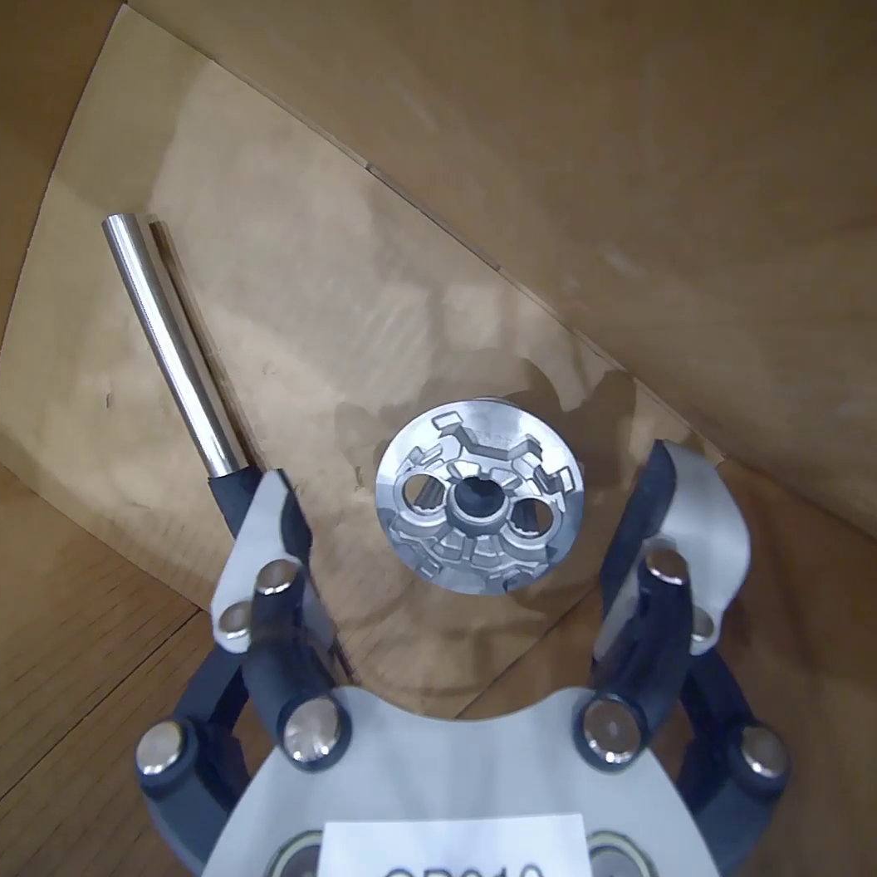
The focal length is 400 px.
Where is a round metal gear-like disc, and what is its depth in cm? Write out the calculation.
Location: (477, 519)
Edge pixels: (389, 542), (570, 451)
Span in pixels = √((570 − 389)² + (542 − 451)²) = 203 px
Actual span ≈ 5.7 cm
Depth = focal length × actual span ÷ span in pixels = 400 × 5.7 ÷ 203 = 11.2 cm
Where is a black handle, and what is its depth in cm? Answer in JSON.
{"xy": [233, 501], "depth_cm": 16.8}
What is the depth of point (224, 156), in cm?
14.4
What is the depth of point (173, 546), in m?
0.20
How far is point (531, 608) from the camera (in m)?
0.19
